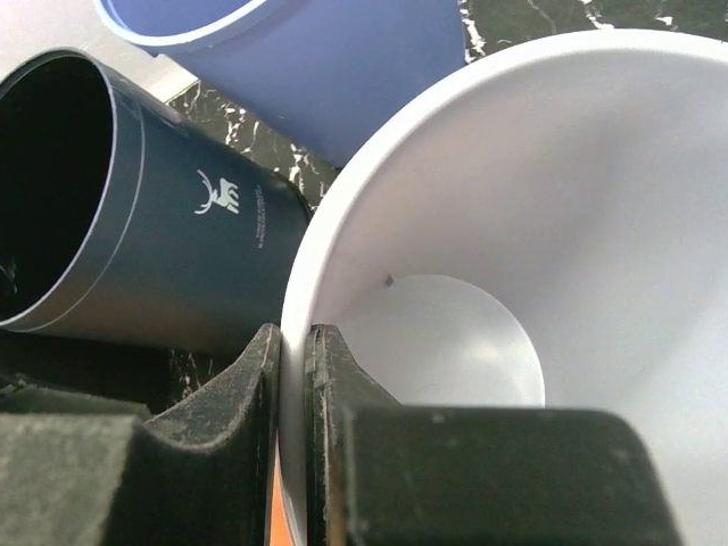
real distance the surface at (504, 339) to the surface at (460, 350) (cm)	2.6
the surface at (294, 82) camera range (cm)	34.8
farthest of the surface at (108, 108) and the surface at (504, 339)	surface at (108, 108)
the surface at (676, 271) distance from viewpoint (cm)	22.1
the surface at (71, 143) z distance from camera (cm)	44.6
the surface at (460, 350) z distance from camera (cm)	24.3
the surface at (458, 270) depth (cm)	24.1
